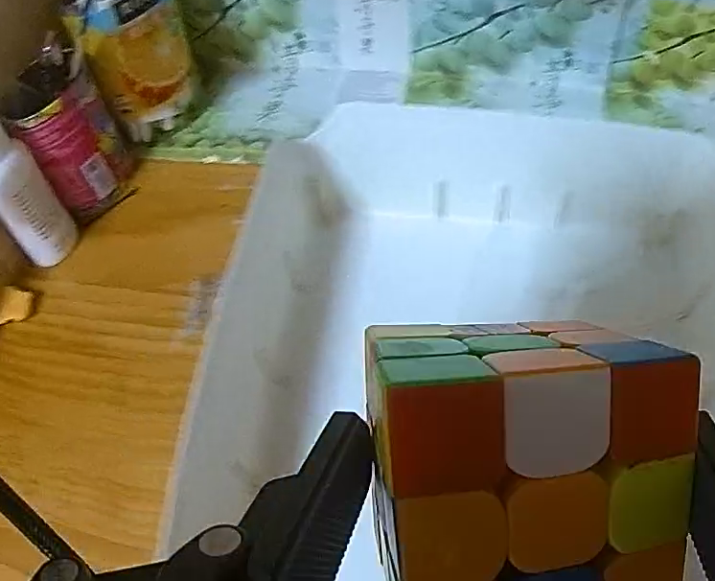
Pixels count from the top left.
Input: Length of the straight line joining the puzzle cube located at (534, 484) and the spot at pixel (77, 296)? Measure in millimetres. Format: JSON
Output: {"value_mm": 370}
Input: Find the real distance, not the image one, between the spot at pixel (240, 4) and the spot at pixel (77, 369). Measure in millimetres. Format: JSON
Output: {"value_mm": 293}
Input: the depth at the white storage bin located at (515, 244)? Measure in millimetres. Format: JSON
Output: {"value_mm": 350}
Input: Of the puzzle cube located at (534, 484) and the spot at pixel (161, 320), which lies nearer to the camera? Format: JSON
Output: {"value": "puzzle cube located at (534, 484)"}
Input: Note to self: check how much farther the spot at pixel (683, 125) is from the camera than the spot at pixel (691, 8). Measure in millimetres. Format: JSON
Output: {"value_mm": 55}
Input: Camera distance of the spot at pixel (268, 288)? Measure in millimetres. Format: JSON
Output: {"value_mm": 304}
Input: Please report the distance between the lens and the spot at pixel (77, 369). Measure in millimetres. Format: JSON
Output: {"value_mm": 349}
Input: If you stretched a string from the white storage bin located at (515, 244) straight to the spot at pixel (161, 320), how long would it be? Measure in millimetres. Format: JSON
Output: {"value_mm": 226}
